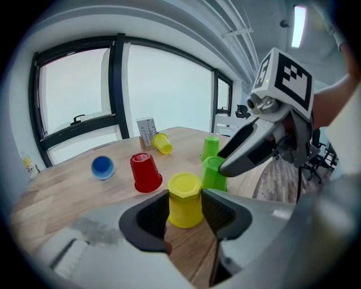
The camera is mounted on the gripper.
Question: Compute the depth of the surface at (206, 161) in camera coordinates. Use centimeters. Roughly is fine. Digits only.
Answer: 15

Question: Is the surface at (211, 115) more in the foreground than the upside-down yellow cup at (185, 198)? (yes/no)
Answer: no

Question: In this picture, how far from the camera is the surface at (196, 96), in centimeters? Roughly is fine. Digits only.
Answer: 130

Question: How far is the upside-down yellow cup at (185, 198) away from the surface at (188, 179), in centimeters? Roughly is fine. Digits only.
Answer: 3

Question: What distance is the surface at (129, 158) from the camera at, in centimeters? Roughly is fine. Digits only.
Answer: 31

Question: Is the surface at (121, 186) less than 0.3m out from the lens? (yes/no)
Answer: yes

